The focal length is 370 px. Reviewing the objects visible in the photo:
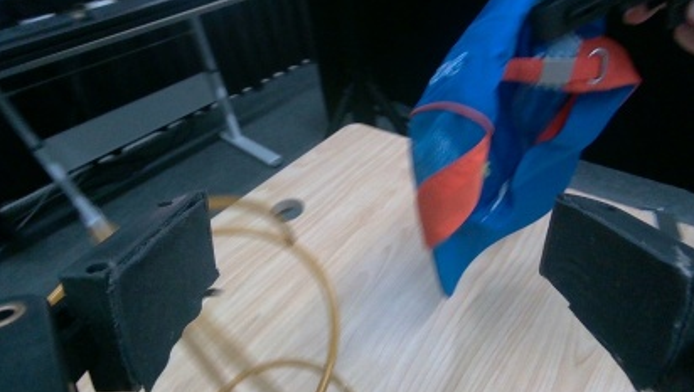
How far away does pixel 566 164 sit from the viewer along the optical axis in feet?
0.933

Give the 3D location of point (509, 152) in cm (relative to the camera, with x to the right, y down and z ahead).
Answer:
(12.7, -3.4, 28.7)

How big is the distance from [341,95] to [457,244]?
144.3 cm

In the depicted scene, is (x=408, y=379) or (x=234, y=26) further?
(x=234, y=26)

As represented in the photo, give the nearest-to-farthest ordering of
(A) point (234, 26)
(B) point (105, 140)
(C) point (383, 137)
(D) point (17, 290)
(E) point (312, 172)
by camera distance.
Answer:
1. (E) point (312, 172)
2. (C) point (383, 137)
3. (D) point (17, 290)
4. (B) point (105, 140)
5. (A) point (234, 26)

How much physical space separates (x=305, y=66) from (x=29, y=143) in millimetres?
1784

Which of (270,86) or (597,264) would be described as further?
(270,86)

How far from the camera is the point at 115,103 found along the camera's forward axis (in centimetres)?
174.4

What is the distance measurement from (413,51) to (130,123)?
1.254 m

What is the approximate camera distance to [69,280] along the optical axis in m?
0.056

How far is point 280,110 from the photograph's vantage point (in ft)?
7.162

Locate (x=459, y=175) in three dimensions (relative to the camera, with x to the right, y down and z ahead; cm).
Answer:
(6.7, -1.2, 22.1)

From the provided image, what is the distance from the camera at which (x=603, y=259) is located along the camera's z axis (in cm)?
7.7

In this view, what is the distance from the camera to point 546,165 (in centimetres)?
28.6

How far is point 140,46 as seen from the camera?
5.723ft

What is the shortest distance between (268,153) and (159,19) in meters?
0.833

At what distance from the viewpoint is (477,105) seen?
0.215 m
